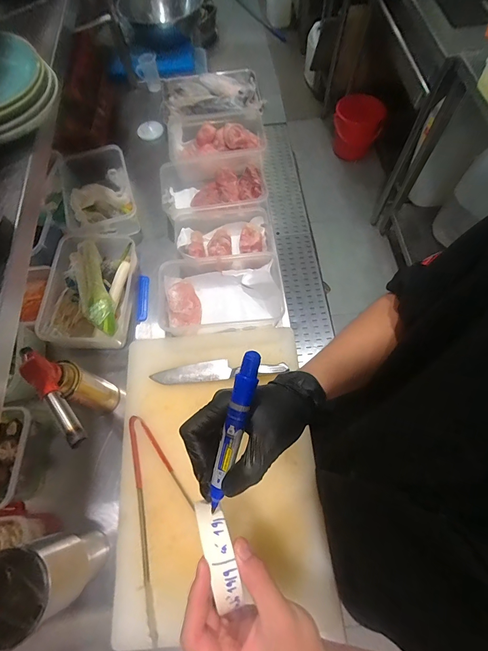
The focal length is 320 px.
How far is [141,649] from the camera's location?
477 mm

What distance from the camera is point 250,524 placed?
1.727ft

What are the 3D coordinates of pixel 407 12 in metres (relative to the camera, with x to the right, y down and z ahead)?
(0.673, -1.286, 1.320)

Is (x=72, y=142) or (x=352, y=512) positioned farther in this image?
(x=72, y=142)

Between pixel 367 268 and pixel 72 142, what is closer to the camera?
pixel 72 142

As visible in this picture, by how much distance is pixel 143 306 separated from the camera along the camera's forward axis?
0.73m

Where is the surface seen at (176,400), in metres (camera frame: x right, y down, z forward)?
(-0.129, 0.145, 0.617)

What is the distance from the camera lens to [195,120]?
34.69 inches

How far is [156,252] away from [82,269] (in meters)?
0.18

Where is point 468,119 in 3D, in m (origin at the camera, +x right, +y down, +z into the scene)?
(0.665, -0.610, 0.953)

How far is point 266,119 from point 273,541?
7.713 feet

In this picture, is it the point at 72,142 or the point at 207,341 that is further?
the point at 72,142

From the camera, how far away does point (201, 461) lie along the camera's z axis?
11.09 inches

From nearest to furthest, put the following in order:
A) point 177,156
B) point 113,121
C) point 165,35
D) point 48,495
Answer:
point 48,495
point 177,156
point 113,121
point 165,35

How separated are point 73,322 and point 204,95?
2.418 ft

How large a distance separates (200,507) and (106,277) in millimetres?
562

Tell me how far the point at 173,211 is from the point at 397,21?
147.5 centimetres

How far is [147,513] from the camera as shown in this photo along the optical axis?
542 mm

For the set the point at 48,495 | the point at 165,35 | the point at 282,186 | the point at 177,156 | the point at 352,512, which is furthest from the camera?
the point at 282,186

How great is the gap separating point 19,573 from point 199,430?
0.32 metres

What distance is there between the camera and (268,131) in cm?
204.7

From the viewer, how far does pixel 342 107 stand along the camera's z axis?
176.2 cm

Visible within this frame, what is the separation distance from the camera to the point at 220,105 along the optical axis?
0.88 metres
